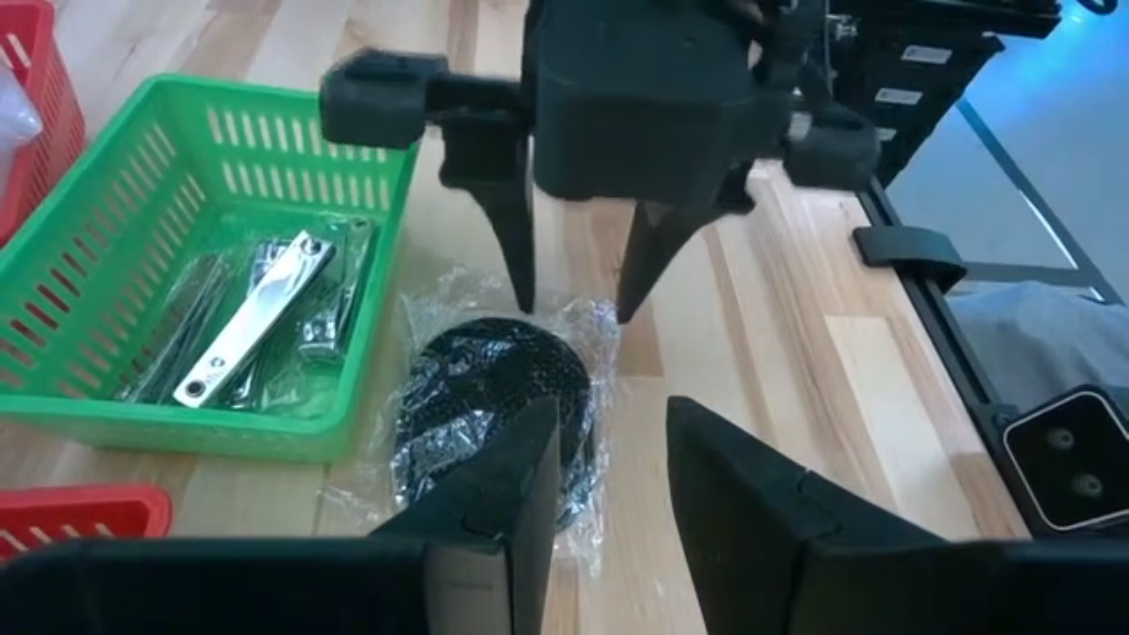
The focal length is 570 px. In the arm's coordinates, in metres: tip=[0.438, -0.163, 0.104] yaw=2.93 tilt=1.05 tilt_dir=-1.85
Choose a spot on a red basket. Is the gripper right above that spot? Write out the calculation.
Red basket: pixel (44, 157)
Going straight down, the gripper lands at: (559, 585)
Error right in the image ~ -0.207 m
Error up in the image ~ 0.132 m
Image right, in the arm's axes = (cos(yaw), sin(yaw)) = (cos(2.93), sin(2.93)) = (-0.978, 0.210)
Image up, in the arm's axes = (-sin(yaw), cos(yaw)) = (-0.210, -0.978)
Move = error right * image right + error up * image up = -0.207 * (-0.978, 0.210) + 0.132 * (-0.210, -0.978) = (0.175, -0.173) m
Target = tip + move = (0.438, -0.163) + (0.175, -0.173) = (0.613, -0.336) m
Length of the move = sqrt(0.175**2 + (-0.173)**2) = 0.246 m
Lined up (within 0.02 m)? 0.246 >= 0.02, so no
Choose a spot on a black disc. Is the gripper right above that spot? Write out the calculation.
Black disc: pixel (496, 364)
Going straight down, the gripper lands at: (559, 585)
Error right in the image ~ -0.029 m
Error up in the image ~ 0.082 m
Image right, in the arm's axes = (cos(yaw), sin(yaw)) = (cos(2.93), sin(2.93)) = (-0.978, 0.210)
Image up, in the arm's axes = (-sin(yaw), cos(yaw)) = (-0.210, -0.978)
Move = error right * image right + error up * image up = -0.029 * (-0.978, 0.210) + 0.082 * (-0.210, -0.978) = (0.011, -0.086) m
Target = tip + move = (0.438, -0.163) + (0.011, -0.086) = (0.449, -0.249) m
Length of the move = sqrt(0.011**2 + (-0.086)**2) = 0.087 m
Lined up (within 0.02 m)? 0.087 >= 0.02, so no
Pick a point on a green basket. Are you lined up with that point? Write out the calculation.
Green basket: pixel (209, 164)
Going straight down, the gripper lands at: (559, 585)
Error right in the image ~ -0.165 m
Error up in the image ~ 0.162 m
Image right, in the arm's axes = (cos(yaw), sin(yaw)) = (cos(2.93), sin(2.93)) = (-0.978, 0.210)
Image up, in the arm's axes = (-sin(yaw), cos(yaw)) = (-0.210, -0.978)
Move = error right * image right + error up * image up = -0.165 * (-0.978, 0.210) + 0.162 * (-0.210, -0.978) = (0.127, -0.193) m
Target = tip + move = (0.438, -0.163) + (0.127, -0.193) = (0.565, -0.356) m
Length of the move = sqrt(0.127**2 + (-0.193)**2) = 0.231 m
Lined up (within 0.02 m)? 0.231 >= 0.02, so no
